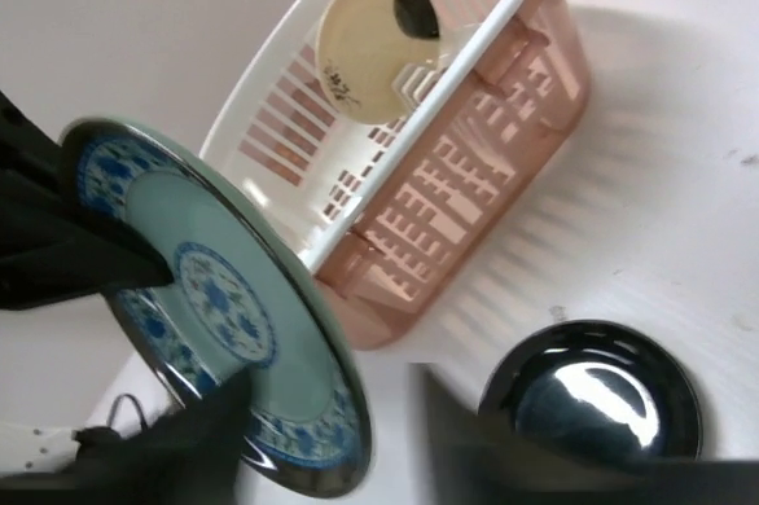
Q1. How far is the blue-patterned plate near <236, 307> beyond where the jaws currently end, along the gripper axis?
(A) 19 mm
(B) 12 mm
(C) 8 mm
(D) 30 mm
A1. D

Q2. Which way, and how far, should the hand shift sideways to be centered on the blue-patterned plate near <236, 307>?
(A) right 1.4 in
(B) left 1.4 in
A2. B

